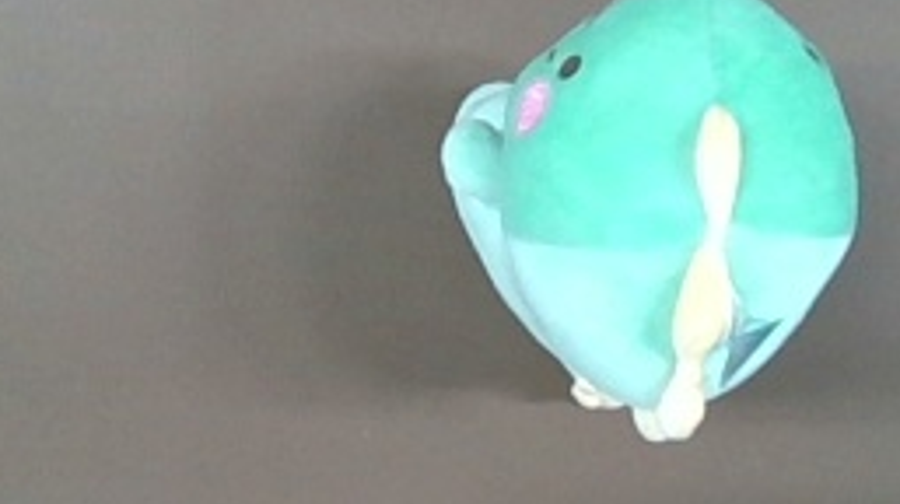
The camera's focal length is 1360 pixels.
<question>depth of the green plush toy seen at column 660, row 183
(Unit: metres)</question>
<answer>About 0.364 m.</answer>
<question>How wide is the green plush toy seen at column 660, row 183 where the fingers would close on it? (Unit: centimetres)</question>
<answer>About 11.2 cm.</answer>
